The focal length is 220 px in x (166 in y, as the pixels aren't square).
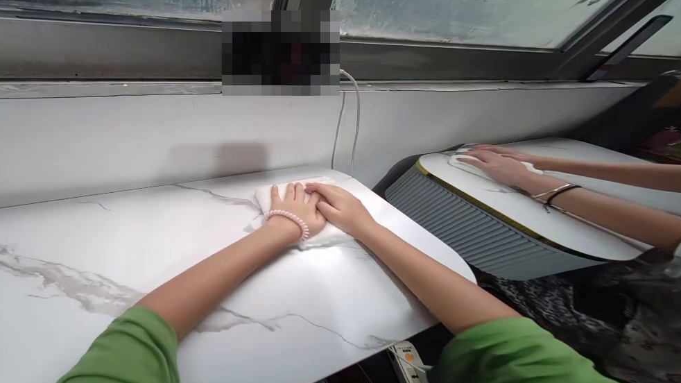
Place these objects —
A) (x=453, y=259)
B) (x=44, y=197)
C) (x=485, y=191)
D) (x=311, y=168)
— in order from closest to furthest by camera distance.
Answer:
1. (x=44, y=197)
2. (x=453, y=259)
3. (x=311, y=168)
4. (x=485, y=191)

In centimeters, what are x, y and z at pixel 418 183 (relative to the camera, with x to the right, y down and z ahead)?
(17.5, -2.3, 70.2)

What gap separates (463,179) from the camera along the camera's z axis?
0.690m

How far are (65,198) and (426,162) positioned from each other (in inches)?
30.83

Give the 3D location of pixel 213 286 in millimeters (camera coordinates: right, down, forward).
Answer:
(-119, 129, 187)

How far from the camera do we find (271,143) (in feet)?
1.424

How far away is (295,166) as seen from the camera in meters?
0.528

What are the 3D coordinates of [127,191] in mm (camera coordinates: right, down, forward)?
(-339, -7, 271)

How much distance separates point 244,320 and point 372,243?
8.28 inches

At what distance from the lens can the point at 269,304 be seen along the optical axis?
24.0cm

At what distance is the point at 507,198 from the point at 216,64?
0.685m

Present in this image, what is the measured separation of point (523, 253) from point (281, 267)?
0.523 m

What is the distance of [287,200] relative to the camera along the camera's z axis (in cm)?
36.4

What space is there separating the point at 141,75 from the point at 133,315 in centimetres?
44.0

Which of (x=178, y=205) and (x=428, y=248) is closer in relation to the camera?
(x=178, y=205)

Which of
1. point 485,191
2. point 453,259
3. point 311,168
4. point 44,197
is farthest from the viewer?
point 485,191

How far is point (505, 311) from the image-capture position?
11.55 inches

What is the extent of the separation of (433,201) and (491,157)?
19.6cm

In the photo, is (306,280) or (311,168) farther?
(311,168)

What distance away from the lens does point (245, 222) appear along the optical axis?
32.5 cm

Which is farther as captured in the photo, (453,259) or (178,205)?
(453,259)

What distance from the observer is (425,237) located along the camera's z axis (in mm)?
455

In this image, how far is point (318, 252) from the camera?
333 mm
